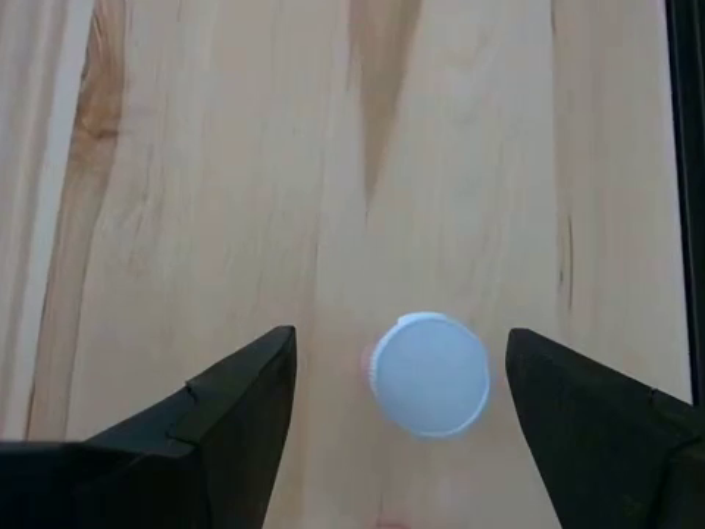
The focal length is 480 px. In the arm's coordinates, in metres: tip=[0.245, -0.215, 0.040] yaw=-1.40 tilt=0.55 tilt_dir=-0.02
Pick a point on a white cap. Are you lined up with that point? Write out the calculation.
White cap: at (428, 366)
Spot straight below the gripper: (411, 351)
Gap right in the image ≈ 0.002 m
Gap up in the image ≈ -0.003 m
Image right, in the arm's axes = (cos(yaw), sin(yaw)) = (cos(-1.40), sin(-1.40)) = (0.170, -0.985)
Image up, in the arm's axes = (-sin(yaw), cos(yaw)) = (0.985, 0.170)
Move = gap right · image right + gap up · image up = 0.002 · (0.170, -0.985) + (-0.003) · (0.985, 0.170) = (-0.003, -0.002) m
New position = tip + move = (0.245, -0.215) + (-0.003, -0.002) = (0.242, -0.217) m
Distance to move = √((-0.003)² + (-0.002)²) = 0.004 m
Lined up (within 0.02 m)? 0.004 < 0.02, so yes
